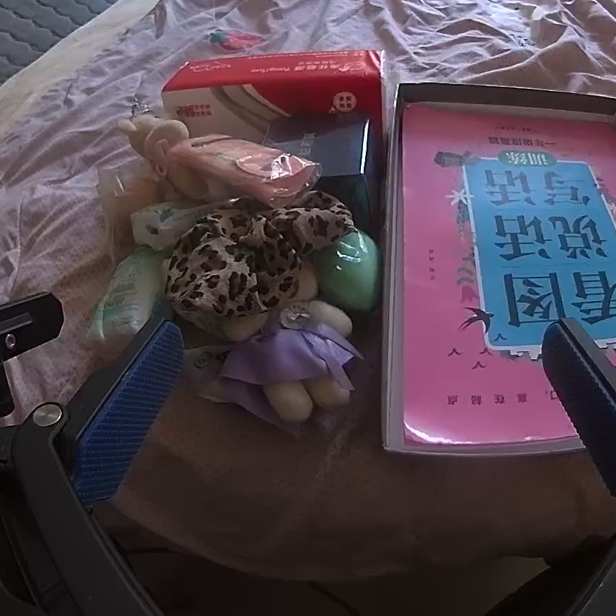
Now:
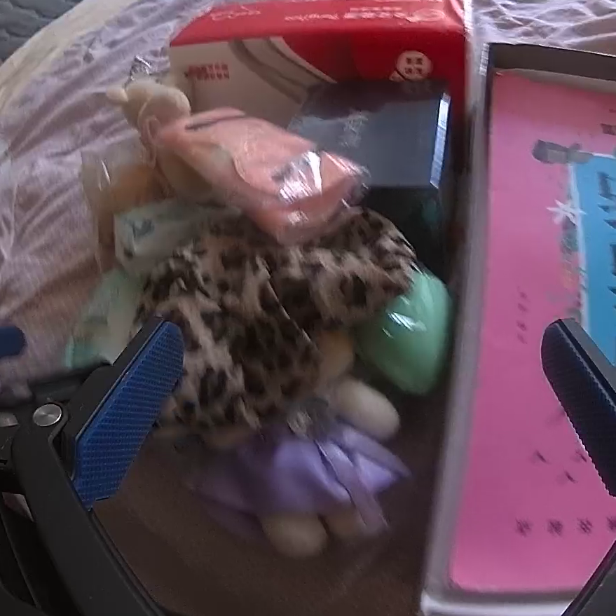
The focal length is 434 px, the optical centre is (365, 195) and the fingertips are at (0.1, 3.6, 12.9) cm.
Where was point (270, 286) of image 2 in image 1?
[270, 223]
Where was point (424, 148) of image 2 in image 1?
[355, 152]
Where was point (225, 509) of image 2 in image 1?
[239, 384]
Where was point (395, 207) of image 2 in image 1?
[338, 189]
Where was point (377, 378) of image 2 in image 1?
[333, 299]
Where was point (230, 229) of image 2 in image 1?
[233, 206]
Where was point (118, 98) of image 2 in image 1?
[127, 128]
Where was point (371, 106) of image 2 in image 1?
[317, 130]
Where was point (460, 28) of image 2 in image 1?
[377, 74]
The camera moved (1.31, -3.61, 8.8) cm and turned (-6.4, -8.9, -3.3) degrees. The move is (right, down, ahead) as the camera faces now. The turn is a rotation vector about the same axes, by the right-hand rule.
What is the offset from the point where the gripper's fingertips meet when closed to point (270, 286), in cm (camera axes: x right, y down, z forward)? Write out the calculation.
In image 1: (270, 223)
Lens distortion: small
Corrected for the turn = (270, 223) rotated by (6.4, 8.9, 3.3) degrees = (339, 171)
Parallax in y = 171 - 286 = -115 px
Pixels from centre = 171 - 195 = -24 px
Depth = (focal length × move down - pixels from centre × move ahead) / parallax = (434 × (-3.61) - (-24) × 8.8) / (-115) = (-1566.74 - (-211.2)) / (-115) = -1355.54 / (-115) = 11.8 cm
Right of the camera = (x - centre x) × depth / focal length = (270 - 365) × 11.8 / 434 = -2.6 cm
Down from the camera = (y - centre y) × depth / focal length = (286 - 195) × 11.8 / 434 = 2.5 cm
From the fingertips = (right, down, depth) - fingertips = (-2.6, 2.5, 11.8) - (0.1, 3.6, 12.9) = (-2.7, -1.1, -1.1) cm
Between the fingers? maybe
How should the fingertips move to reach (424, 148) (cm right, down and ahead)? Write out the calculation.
In image 1: (355, 152)
Lens distortion: small
Corrected for the turn = (355, 152) rotated by (6.4, 8.9, 3.3) degrees = (427, 103)
Parallax in y = 103 - 148 = -45 px
Pixels from centre = 103 - 195 = -92 px
Depth = (focal length × move down - pixels from centre × move ahead) / parallax = (434 × (-3.61) - (-92) × 8.8) / (-45) = (-1566.74 - (-809.6)) / (-45) = -757.14 / (-45) = 16.8 cm
Right of the camera = (x - centre x) × depth / focal length = (424 - 365) × 16.8 / 434 = 2.3 cm
Down from the camera = (y - centre y) × depth / focal length = (148 - 195) × 16.8 / 434 = -1.8 cm
From the fingertips = (right, down, depth) - fingertips = (2.3, -1.8, 16.8) - (0.1, 3.6, 12.9) = (2.2, -5.4, 3.9) cm
Between the fingers? no
